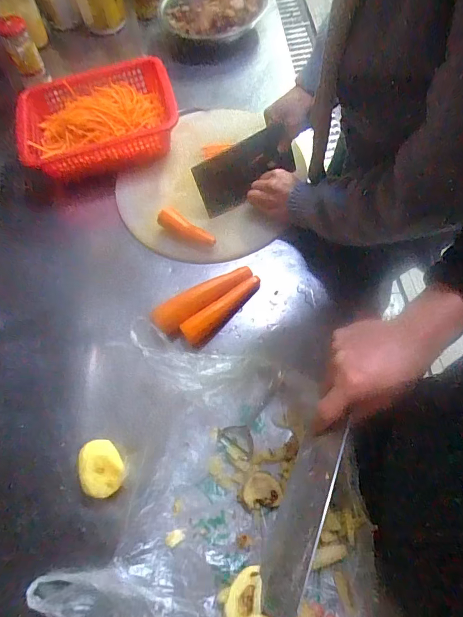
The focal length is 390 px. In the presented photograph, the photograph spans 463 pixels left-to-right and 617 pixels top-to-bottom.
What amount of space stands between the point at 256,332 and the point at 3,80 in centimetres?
78.2

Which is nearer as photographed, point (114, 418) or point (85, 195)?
point (114, 418)

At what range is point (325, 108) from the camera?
22.79 inches

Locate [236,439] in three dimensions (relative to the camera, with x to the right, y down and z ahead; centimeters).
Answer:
(0.8, 18.7, 55.3)

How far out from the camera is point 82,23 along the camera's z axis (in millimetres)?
896

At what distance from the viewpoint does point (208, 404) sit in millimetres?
572

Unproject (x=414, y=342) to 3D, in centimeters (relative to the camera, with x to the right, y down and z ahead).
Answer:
(16.6, 3.1, 35.3)

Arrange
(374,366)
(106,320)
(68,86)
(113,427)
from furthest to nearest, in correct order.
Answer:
(68,86), (106,320), (113,427), (374,366)

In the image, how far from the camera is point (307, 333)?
0.621 meters

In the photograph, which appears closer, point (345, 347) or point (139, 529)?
point (345, 347)

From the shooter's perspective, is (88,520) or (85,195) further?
(85,195)

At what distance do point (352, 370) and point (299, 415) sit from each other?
0.232 meters

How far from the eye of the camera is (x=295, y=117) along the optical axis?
0.646 metres

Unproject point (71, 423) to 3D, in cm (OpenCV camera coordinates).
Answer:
(-23.8, 17.2, 58.0)

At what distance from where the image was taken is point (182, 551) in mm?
497

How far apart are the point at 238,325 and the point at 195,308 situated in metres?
0.076

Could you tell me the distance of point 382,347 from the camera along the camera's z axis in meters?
0.357

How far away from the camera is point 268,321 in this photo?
0.636 meters

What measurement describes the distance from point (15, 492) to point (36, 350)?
0.672 ft

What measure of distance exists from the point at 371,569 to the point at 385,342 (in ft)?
0.951

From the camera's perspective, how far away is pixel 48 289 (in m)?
0.651

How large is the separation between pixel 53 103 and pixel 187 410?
2.035ft

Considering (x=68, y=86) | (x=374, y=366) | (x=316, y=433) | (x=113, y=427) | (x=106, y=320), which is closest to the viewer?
(x=374, y=366)
